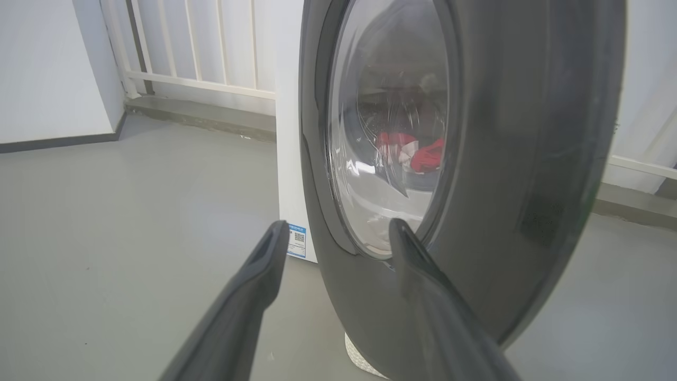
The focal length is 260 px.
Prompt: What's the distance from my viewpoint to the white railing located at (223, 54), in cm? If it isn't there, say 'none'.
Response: 133

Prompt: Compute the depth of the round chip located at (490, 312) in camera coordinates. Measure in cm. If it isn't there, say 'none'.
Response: none

